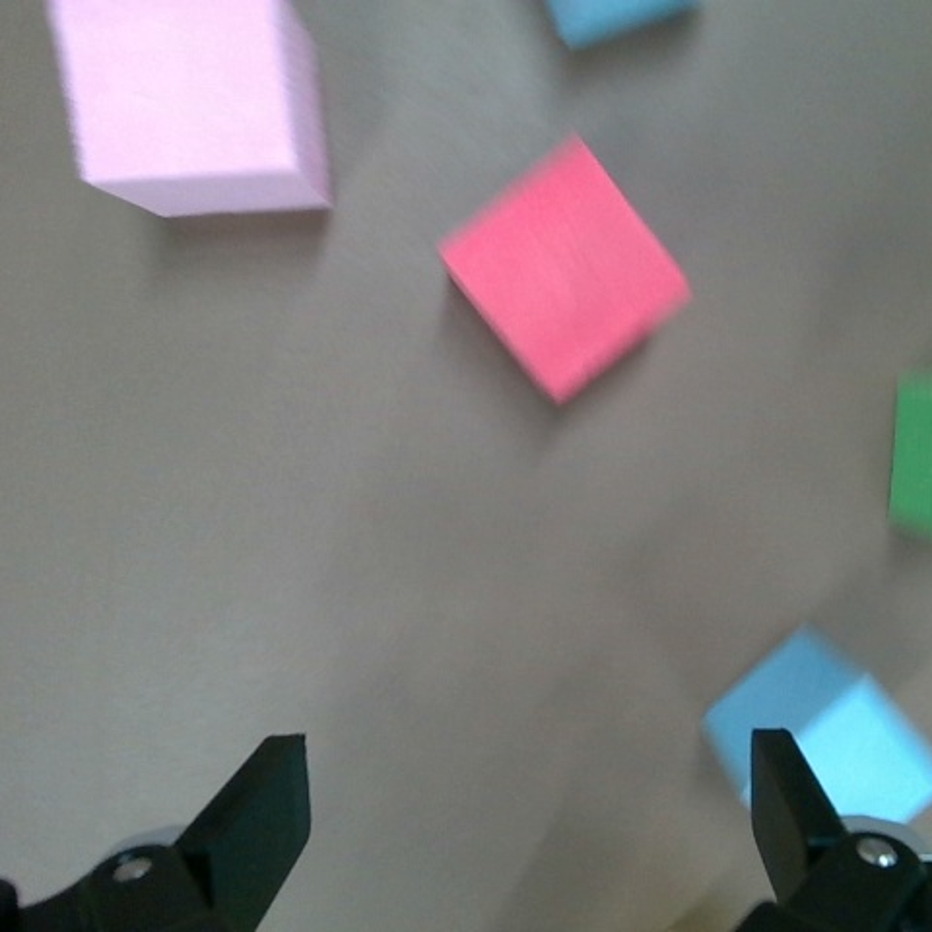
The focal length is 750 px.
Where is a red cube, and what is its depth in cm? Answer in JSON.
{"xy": [565, 265], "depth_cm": 24.7}
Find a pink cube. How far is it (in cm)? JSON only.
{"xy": [193, 99], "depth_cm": 22.8}
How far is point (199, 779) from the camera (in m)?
0.316
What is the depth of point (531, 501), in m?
0.317
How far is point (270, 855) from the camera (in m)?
0.129
